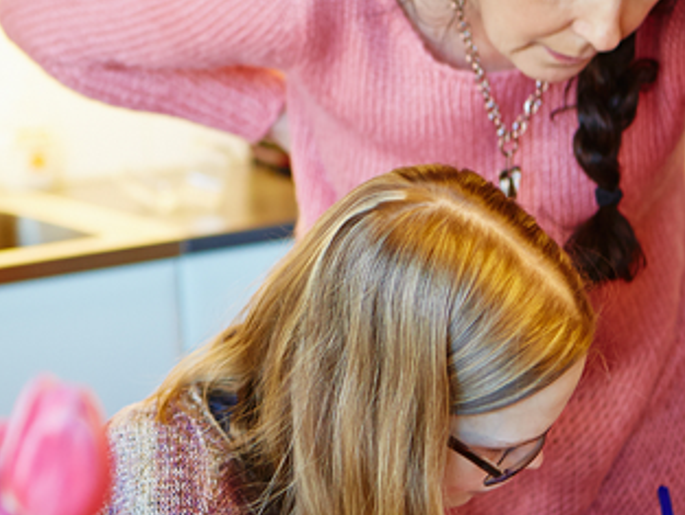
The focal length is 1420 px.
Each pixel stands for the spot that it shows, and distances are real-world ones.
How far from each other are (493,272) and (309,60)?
30 centimetres

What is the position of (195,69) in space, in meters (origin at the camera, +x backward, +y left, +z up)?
(-1.27, 0.13, 0.17)

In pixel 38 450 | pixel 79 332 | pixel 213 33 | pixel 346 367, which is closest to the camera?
pixel 38 450

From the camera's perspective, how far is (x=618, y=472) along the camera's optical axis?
1.31 m

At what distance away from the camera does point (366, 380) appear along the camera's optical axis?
3.19ft

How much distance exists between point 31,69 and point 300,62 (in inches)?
52.2

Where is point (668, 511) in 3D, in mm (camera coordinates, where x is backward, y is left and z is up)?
(-1124, -255, -199)

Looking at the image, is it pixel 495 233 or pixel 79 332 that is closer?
pixel 495 233

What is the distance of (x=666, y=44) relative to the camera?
118cm

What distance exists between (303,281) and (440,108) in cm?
24

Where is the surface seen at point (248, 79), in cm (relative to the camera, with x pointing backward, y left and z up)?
(-133, 9, 17)

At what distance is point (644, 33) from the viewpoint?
118cm

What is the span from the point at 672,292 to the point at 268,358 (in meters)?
0.45

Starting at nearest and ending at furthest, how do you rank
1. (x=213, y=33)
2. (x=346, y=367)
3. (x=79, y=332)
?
(x=346, y=367) < (x=213, y=33) < (x=79, y=332)

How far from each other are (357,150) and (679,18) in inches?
11.3

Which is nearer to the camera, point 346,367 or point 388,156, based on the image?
point 346,367

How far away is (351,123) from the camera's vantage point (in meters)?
1.22

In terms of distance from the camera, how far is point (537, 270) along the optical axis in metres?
1.02

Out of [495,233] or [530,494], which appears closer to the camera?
[495,233]

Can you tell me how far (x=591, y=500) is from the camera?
1294 mm

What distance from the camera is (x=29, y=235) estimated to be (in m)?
2.29

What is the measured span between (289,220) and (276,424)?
3.69 ft

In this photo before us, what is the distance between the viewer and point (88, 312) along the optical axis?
78.7 inches
